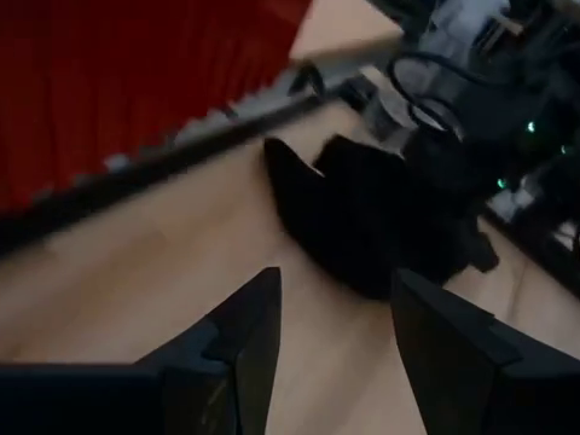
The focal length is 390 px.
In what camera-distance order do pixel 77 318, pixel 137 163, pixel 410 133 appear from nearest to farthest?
pixel 77 318, pixel 137 163, pixel 410 133

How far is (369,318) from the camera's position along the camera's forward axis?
0.401 metres

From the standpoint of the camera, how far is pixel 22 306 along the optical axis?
0.289 m

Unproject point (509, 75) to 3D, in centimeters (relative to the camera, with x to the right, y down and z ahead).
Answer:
(17.9, -11.6, 31.0)

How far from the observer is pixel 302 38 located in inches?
25.19

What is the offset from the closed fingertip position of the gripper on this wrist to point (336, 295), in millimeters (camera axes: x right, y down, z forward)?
(34, 61, 295)

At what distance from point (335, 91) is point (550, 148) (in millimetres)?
387

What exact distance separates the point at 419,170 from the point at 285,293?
176 mm

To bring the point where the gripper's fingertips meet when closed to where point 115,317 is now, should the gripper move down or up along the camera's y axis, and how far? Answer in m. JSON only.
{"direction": "down", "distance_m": 0.058}

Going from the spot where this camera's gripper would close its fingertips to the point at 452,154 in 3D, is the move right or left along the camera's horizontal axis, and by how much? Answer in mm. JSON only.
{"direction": "right", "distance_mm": 138}

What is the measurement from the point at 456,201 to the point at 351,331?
0.170m

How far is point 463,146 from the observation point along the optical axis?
0.351 meters

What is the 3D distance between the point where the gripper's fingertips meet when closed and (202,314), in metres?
0.253

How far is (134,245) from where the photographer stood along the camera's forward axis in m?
0.352

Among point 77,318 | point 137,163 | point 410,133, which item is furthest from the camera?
point 410,133

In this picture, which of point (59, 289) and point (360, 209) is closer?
point (59, 289)

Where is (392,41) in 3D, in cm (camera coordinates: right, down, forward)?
(22.2, -38.2, 84.1)

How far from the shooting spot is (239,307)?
0.262ft

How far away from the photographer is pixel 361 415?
33.4 cm

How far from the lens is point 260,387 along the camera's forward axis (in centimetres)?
7.9

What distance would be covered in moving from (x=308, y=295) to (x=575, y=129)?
27.6 centimetres

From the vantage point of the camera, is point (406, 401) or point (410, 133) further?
point (410, 133)

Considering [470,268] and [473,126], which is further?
[470,268]

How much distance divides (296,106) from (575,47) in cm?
35.3

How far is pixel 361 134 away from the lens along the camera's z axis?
575 millimetres

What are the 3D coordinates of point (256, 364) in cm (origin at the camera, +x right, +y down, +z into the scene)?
(-0.6, 2.8, 7.4)

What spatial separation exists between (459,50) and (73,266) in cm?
47.5
